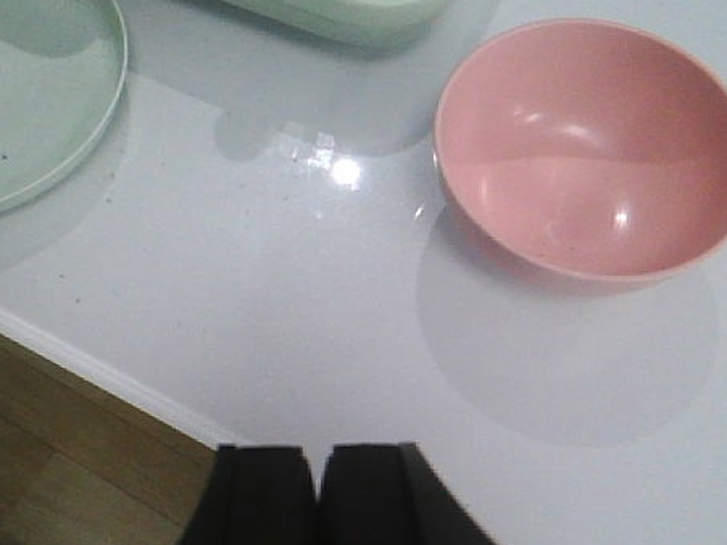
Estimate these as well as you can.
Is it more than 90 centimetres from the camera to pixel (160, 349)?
no
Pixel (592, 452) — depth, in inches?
13.7
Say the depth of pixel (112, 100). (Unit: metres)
0.385
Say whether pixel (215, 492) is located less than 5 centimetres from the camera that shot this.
no
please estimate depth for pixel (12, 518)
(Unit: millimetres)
1058
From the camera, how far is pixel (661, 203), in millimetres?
382
